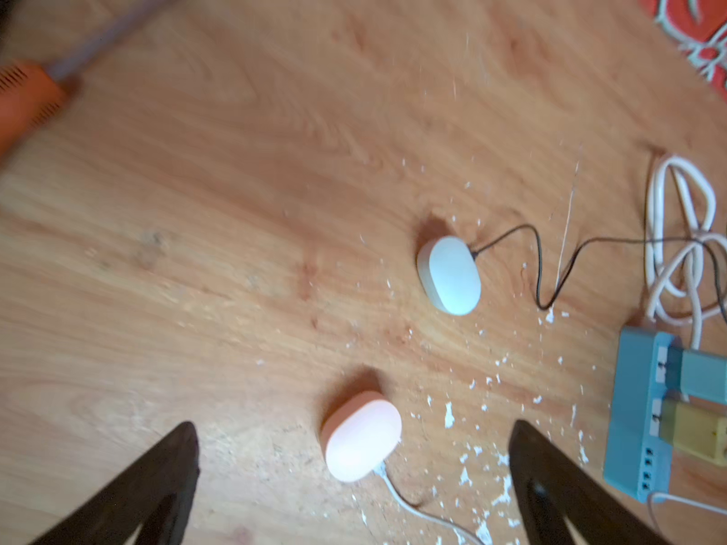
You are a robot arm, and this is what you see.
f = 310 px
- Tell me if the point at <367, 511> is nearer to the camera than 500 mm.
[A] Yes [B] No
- A
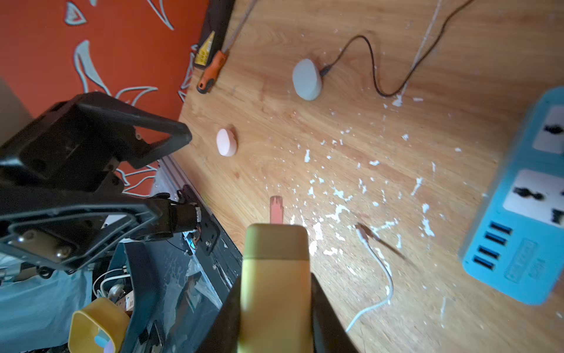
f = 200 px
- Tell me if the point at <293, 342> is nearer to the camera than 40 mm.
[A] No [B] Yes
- A
